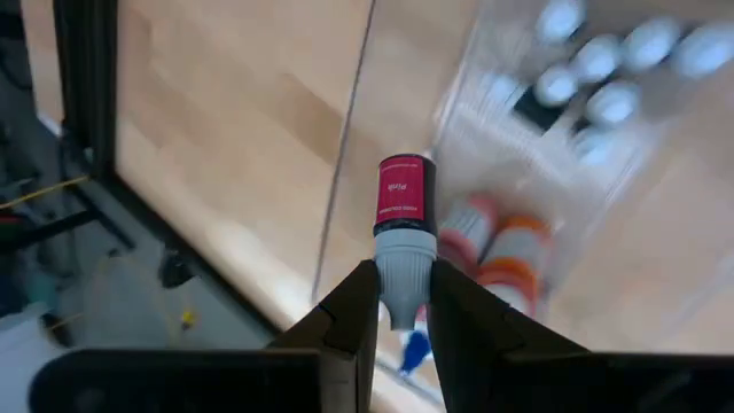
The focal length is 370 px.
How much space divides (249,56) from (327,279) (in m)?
0.223

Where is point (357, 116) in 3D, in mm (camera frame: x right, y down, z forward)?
(-10, -74, 293)

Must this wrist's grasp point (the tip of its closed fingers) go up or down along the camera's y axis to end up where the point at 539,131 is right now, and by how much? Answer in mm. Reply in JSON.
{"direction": "up", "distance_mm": 68}

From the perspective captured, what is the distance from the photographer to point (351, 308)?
7.2 centimetres

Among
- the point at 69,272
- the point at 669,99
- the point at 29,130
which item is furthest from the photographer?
the point at 69,272

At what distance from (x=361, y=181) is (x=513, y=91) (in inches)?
5.56

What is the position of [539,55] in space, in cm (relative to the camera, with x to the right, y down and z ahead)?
(9.9, -9.0, 21.5)

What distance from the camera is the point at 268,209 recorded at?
1.275ft

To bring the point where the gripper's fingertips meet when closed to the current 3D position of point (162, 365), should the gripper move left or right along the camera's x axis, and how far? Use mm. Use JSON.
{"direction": "left", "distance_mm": 30}

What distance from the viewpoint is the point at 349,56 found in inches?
10.90

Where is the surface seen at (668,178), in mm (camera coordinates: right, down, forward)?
(168, -18, 207)

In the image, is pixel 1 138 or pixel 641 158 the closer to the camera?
pixel 641 158

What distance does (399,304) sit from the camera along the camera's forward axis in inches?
3.70

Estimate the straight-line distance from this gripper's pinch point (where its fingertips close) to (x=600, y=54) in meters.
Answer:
0.141

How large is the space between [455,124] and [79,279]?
4175 millimetres

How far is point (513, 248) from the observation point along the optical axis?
0.225m

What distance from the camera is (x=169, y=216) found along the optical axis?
0.496 meters

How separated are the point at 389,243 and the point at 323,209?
0.253m

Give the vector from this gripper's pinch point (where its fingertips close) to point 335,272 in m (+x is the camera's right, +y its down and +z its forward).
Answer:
(-0.045, 0.043, 0.263)

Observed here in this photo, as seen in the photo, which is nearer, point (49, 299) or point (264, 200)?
point (264, 200)

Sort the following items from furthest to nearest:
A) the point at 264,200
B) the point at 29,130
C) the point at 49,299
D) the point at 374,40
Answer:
the point at 49,299 → the point at 29,130 → the point at 264,200 → the point at 374,40

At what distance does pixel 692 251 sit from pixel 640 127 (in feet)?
0.263

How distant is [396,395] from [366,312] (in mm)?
372

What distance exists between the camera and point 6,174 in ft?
9.994

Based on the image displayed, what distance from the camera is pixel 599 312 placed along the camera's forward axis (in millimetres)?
255

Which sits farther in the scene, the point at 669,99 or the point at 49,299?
the point at 49,299

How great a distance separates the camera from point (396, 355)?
0.371 m
